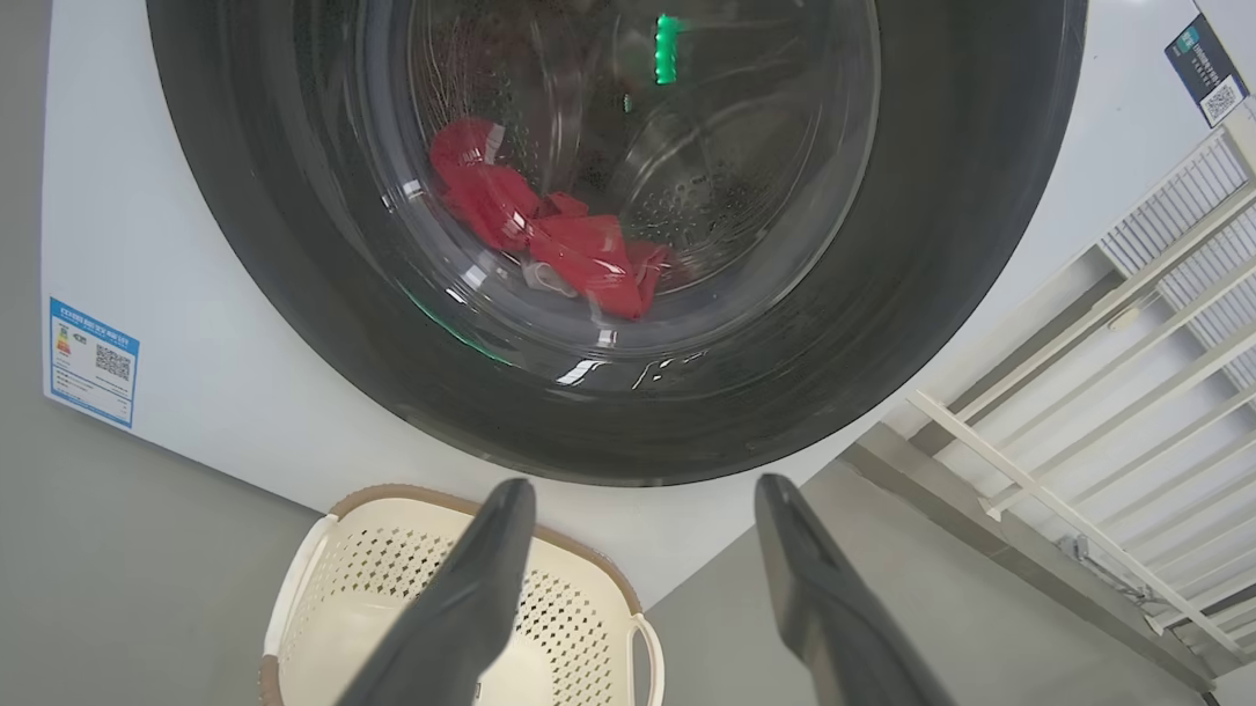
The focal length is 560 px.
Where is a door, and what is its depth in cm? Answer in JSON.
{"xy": [284, 288], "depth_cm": 36.3}
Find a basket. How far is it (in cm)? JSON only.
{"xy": [301, 576], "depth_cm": 38.2}
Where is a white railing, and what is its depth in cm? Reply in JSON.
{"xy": [1175, 403], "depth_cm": 126.8}
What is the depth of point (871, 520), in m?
1.301
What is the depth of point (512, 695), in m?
0.545
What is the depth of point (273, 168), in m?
0.322
